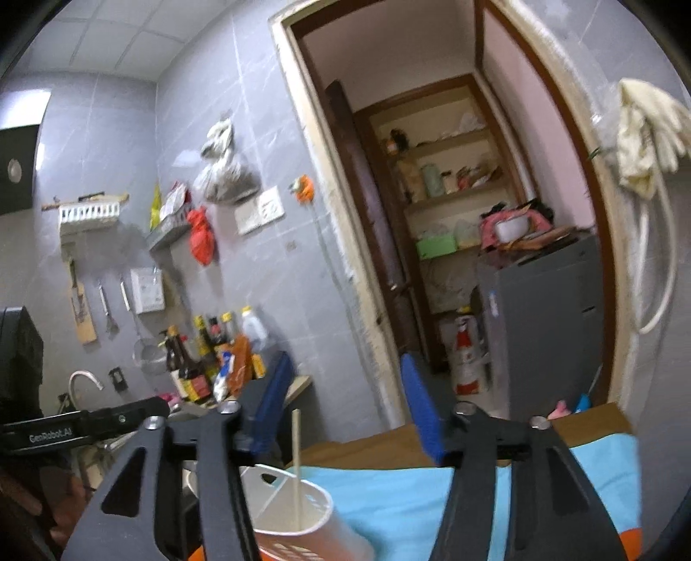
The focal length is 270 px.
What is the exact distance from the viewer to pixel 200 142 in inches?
29.90

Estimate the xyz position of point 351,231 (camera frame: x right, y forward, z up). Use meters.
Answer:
(0.020, 0.635, 0.137)

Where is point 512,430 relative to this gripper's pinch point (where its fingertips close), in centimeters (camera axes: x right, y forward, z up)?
(5.6, -6.3, -1.1)

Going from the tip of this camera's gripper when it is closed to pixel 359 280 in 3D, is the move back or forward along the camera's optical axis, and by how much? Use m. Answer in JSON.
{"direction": "forward", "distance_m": 0.524}

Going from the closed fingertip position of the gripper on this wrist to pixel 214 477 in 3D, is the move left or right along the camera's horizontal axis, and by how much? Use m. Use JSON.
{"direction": "left", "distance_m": 0.034}

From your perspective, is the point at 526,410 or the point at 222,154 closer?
the point at 222,154

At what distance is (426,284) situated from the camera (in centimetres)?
183.6

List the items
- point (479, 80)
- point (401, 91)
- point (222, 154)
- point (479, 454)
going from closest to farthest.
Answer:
point (479, 454) < point (222, 154) < point (479, 80) < point (401, 91)

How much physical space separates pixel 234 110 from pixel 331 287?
0.67 m

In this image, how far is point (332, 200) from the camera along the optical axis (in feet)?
2.07

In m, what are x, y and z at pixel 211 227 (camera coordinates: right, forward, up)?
(-0.443, 0.804, 0.205)

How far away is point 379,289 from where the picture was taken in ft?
2.28

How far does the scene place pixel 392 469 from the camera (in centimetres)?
29.2

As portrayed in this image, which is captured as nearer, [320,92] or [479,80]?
[320,92]

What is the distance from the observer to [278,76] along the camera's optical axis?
23.32 inches

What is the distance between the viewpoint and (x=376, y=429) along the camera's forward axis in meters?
0.72

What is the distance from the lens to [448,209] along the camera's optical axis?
67.42 inches

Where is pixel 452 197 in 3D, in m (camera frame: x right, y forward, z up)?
(0.770, 1.677, 0.638)

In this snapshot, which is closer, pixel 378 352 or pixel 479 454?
pixel 479 454

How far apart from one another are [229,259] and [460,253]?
147.9 centimetres

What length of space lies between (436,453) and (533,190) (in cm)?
177.2

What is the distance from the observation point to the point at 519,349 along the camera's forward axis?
0.82m

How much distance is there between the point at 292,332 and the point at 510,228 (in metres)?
1.02

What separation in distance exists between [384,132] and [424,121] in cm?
32.3

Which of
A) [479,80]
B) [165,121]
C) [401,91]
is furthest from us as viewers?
[401,91]

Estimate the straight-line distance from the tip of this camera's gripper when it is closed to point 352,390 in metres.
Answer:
0.64

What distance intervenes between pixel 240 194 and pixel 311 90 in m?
0.37
